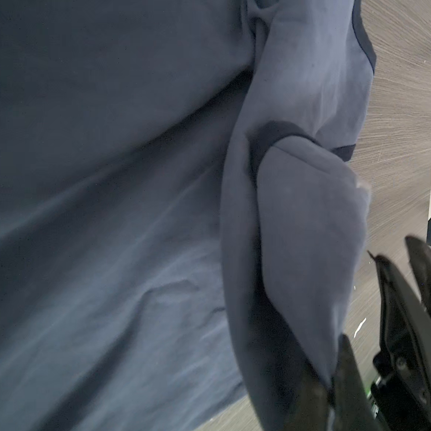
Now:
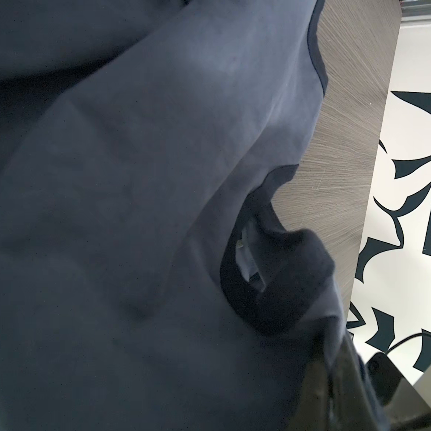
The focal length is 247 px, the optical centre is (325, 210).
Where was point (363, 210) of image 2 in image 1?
[428, 175]
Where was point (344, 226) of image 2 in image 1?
[409, 194]
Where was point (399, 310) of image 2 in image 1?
out of view
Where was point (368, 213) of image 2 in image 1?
out of view
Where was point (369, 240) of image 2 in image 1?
out of view
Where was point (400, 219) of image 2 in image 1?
out of view
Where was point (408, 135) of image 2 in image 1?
out of view
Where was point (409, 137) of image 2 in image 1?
out of view
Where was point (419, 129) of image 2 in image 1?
out of view
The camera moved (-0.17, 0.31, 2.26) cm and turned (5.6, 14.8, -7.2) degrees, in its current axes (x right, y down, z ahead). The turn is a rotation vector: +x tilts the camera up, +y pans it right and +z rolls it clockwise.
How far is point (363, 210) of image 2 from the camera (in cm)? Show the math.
In image 1: (428, 175)
Lens distortion: small
Corrected for the turn = (428, 175) rotated by (-5.6, -14.8, 7.2) degrees = (360, 209)
Parallax in x = 360 - 363 = -3 px, too small to triangulate
Estimated depth ≈ 52.9 cm
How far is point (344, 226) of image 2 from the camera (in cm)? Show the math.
In image 1: (409, 194)
Lens distortion: small
Corrected for the turn = (409, 194) rotated by (-5.6, -14.8, 7.2) degrees = (342, 225)
Parallax in x = 342 - 344 = -2 px, too small to triangulate
Estimated depth ≈ 44.9 cm
